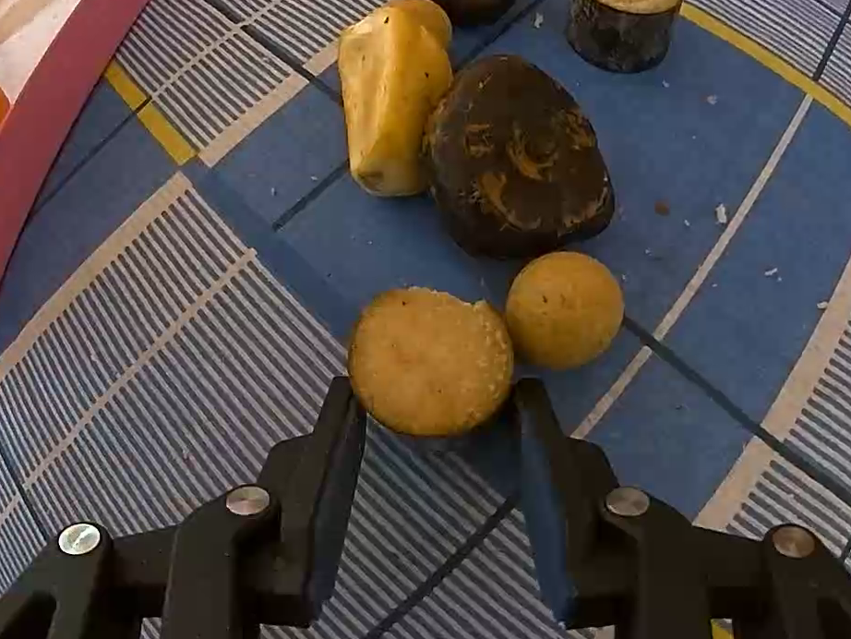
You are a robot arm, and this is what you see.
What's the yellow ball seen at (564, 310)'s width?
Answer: Roughly 2.6 cm.
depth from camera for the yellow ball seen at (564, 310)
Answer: Roughly 11.6 cm.
